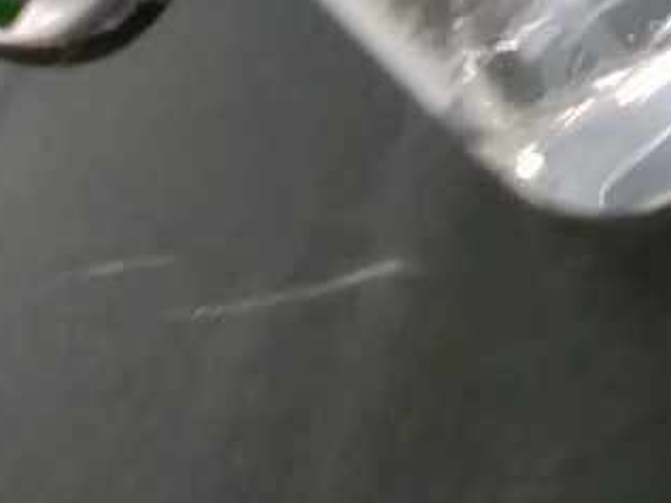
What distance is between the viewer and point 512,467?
0.470 ft

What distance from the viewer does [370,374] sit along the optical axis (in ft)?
0.58

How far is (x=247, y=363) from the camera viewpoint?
0.666 ft

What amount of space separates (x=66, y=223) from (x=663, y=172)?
18.8 cm

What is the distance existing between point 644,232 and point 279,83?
12.4 cm

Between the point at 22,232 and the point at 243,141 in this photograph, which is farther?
the point at 22,232

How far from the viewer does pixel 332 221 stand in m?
0.21

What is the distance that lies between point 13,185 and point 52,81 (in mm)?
50

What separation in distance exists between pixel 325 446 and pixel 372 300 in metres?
0.03

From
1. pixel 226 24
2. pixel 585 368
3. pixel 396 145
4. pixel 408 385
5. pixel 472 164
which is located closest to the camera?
pixel 585 368

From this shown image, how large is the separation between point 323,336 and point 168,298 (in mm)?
58

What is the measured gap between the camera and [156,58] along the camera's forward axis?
336 millimetres

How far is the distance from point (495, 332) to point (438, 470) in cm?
1.9

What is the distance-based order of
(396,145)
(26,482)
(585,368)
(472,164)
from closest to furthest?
(585,368) < (472,164) < (396,145) < (26,482)

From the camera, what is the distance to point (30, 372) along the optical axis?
0.27 metres

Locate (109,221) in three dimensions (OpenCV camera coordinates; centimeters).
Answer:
(-5.1, -0.7, 29.0)

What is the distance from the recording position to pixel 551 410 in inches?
5.69

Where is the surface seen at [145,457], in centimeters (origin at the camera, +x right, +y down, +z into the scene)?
(-3.1, 3.4, 21.0)

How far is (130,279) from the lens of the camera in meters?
0.26

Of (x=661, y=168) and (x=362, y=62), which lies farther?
(x=362, y=62)

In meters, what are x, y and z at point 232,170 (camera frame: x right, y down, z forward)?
(-0.020, -0.016, 0.254)

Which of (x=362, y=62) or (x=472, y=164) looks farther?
(x=362, y=62)

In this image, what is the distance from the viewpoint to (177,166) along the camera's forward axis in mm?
279
